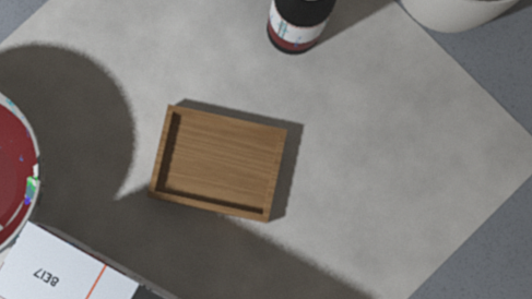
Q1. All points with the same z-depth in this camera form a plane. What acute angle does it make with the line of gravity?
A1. 80°

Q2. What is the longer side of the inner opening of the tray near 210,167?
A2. 9.4 cm

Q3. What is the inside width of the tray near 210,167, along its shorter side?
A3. 7.1 cm

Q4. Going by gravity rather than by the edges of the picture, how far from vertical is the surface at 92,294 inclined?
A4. 90°

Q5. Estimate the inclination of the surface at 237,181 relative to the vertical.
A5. 90°

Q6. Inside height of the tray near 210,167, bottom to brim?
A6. 1.0 cm

